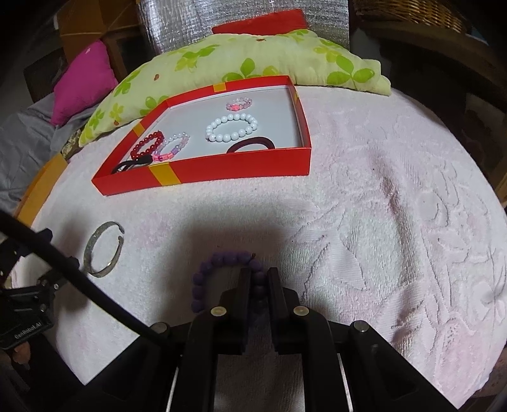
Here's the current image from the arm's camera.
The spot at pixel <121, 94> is 8.5 centimetres above the bed.
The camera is 12.2 centimetres above the bed.
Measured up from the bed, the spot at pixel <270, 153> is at 2.9 centimetres.
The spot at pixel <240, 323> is 3.8 centimetres above the bed.
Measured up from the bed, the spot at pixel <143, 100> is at 4.4 centimetres.
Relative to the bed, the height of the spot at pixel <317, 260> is 0.0 centimetres.
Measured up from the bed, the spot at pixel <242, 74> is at 4.1 centimetres.
